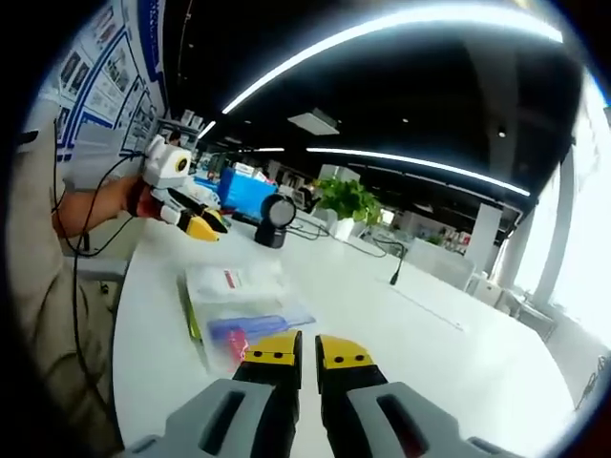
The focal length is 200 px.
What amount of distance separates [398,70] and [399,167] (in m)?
2.960

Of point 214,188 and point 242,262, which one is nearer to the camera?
point 242,262

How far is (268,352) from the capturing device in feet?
0.259

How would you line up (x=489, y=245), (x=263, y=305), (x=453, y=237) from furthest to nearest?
(x=453, y=237) → (x=489, y=245) → (x=263, y=305)

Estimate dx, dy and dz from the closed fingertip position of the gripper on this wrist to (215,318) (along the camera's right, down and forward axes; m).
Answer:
(-0.112, 0.027, 0.043)

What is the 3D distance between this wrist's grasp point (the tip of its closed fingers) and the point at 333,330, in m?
0.142

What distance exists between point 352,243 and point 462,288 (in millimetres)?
669

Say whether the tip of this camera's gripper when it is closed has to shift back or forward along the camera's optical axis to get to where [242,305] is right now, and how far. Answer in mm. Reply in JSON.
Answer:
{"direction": "forward", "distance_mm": 81}

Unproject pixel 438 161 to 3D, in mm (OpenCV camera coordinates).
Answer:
(2372, -1439, 3245)

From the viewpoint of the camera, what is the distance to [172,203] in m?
0.244

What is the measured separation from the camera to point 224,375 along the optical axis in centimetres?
12.5

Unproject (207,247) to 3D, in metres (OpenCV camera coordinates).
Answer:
(-0.215, 0.024, 0.358)

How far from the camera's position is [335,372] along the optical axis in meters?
0.069

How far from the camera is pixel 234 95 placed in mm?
3590

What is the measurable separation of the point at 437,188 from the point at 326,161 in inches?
118.69

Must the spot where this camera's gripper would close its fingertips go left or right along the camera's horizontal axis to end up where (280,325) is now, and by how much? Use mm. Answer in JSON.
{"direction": "left", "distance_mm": 51}

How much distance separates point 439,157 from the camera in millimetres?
3230

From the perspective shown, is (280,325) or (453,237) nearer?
(280,325)

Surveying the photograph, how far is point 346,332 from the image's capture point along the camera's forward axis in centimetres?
25.2

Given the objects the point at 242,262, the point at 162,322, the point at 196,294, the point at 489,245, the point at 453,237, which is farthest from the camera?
the point at 453,237

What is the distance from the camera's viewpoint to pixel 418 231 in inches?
185.77

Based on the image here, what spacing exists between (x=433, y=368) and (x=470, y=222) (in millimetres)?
5396

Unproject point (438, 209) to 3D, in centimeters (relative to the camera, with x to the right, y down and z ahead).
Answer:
(311.0, -66.6, 448.4)

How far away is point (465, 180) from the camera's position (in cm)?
352.3

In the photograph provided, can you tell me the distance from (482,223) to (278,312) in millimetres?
5379

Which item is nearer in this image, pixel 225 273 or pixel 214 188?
pixel 225 273

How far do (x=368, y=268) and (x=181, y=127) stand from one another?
19.181 ft
